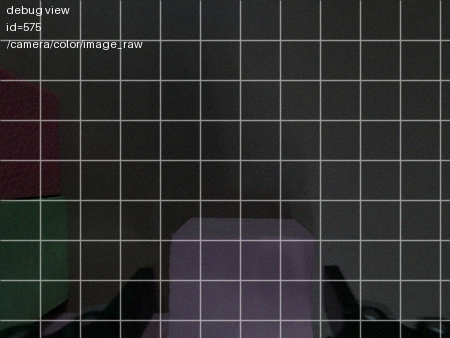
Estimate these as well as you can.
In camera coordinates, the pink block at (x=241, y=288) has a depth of 123 millimetres.
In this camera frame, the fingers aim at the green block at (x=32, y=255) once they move up.
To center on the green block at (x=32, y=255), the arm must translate left.
